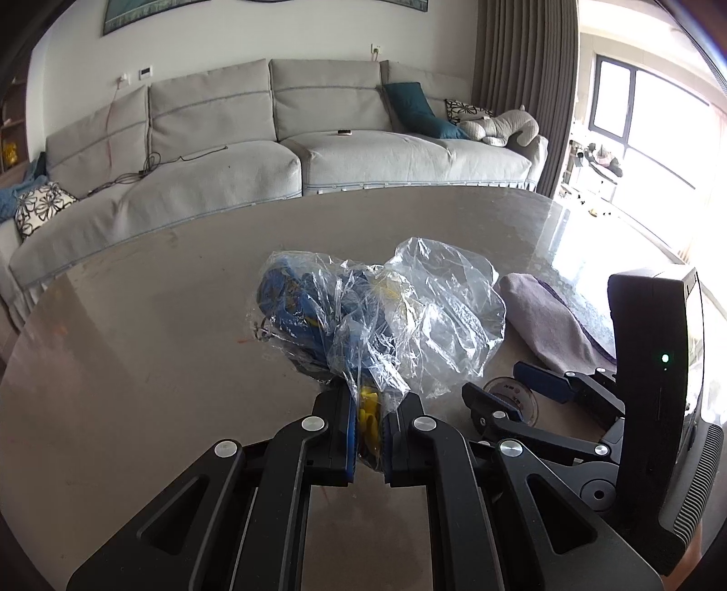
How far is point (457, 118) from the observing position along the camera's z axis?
159.2 centimetres

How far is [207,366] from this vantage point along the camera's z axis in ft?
0.677

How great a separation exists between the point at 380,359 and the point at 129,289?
36.9 centimetres

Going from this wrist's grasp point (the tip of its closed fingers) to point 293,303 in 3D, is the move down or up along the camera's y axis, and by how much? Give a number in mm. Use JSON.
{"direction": "up", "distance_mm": 35}

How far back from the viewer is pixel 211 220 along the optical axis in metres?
0.419

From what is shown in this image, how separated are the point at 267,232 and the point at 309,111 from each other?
1.422 m

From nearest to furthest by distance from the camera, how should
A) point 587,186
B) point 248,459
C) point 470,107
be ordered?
point 248,459 < point 470,107 < point 587,186

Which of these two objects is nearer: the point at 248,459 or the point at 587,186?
the point at 248,459

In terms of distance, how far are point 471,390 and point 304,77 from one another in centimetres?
186.6

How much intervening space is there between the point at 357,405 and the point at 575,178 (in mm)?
4144

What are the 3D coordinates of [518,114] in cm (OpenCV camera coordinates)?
(109.0, -135.2, 142.7)

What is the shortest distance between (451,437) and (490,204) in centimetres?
57.2

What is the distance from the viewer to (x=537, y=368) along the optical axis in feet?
0.568

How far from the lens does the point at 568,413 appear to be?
0.590 ft

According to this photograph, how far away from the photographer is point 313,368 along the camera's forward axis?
0.109m

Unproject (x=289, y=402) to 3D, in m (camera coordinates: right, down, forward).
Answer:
(-0.055, 0.071, 0.190)

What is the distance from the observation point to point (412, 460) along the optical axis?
70 millimetres

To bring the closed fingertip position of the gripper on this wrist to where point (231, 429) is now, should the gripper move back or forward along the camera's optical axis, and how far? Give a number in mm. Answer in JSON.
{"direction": "forward", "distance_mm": 37}

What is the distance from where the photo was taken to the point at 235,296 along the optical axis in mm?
273

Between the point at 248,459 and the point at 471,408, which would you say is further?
the point at 471,408

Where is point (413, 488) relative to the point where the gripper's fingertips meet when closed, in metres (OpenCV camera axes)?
(0.031, 0.081, 0.015)

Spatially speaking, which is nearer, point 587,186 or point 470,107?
point 470,107

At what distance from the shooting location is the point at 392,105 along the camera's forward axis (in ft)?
4.941

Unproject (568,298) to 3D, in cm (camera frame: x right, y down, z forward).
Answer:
(27.1, -0.8, 30.1)

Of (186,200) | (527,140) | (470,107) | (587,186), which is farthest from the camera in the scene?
(587,186)

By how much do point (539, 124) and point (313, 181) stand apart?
74.80 inches

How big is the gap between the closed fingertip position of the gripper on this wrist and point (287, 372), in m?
0.101
